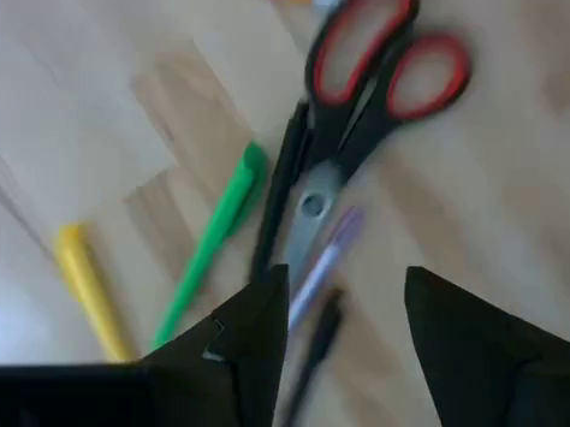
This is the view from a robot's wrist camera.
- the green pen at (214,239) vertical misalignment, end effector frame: down by 3 centimetres
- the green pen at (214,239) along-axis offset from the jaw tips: 10 centimetres
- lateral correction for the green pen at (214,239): left by 6 centimetres
